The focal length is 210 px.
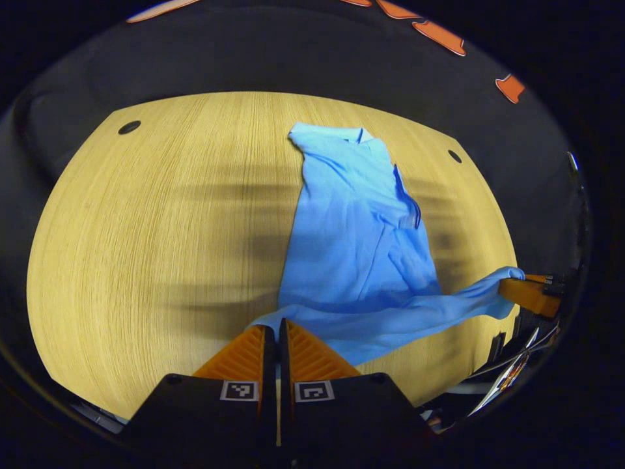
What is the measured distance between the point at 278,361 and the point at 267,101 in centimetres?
51.4

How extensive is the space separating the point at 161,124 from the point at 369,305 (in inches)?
21.01

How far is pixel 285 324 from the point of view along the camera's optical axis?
12.8cm

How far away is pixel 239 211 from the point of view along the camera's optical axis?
25.2 centimetres

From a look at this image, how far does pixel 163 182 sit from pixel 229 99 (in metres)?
0.290

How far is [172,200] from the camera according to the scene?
0.786 ft

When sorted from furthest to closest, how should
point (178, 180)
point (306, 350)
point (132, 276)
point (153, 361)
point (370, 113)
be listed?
point (370, 113)
point (178, 180)
point (132, 276)
point (153, 361)
point (306, 350)

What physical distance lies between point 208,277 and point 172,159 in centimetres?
23.8

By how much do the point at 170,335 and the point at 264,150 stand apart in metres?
0.328

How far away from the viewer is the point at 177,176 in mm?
257

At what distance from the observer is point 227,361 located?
0.259 feet

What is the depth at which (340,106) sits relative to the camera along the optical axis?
43.0 centimetres

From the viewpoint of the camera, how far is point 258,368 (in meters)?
0.076

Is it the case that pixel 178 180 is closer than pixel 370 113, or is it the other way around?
pixel 178 180

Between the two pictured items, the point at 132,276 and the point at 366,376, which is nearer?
the point at 366,376

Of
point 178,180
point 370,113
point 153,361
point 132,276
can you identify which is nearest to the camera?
point 153,361

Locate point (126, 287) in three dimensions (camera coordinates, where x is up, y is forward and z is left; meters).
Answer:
(-0.075, 0.174, 0.227)

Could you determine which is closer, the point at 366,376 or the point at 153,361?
the point at 366,376

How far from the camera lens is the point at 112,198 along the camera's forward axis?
0.218 meters

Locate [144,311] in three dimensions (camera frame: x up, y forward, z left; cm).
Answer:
(-10.4, 16.9, 19.3)

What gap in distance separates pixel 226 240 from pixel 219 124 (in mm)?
277

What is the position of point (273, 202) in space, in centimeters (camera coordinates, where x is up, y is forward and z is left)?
(4.8, 26.8, 5.1)

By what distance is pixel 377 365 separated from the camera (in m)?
0.205
